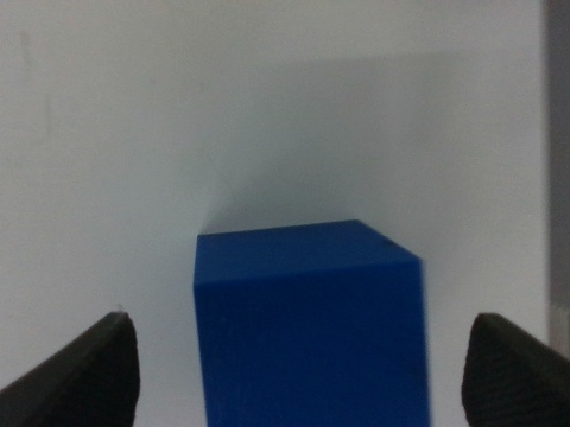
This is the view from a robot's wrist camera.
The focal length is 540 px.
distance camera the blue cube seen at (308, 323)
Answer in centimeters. Approx. 11.4 cm
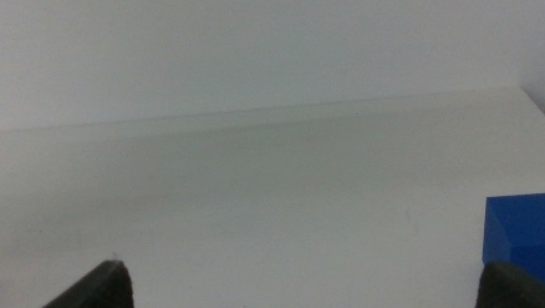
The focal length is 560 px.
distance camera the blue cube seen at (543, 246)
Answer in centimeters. Approx. 30.6 cm
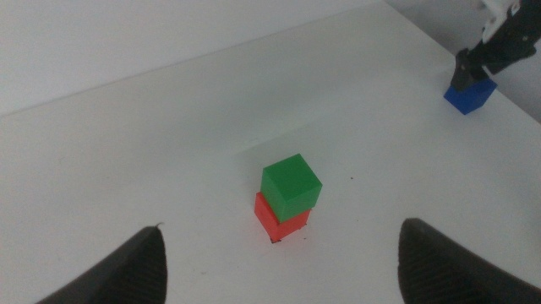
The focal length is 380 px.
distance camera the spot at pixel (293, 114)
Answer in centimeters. Approx. 64.0 cm
